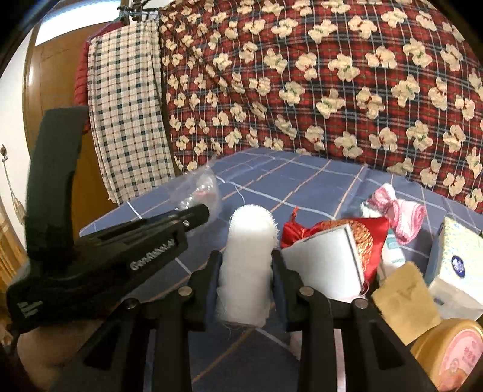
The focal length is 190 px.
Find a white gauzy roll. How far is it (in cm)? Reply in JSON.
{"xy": [244, 300], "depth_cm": 8.7}
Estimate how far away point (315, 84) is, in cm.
36.0
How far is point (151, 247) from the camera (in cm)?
8.2
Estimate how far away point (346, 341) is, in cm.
5.5
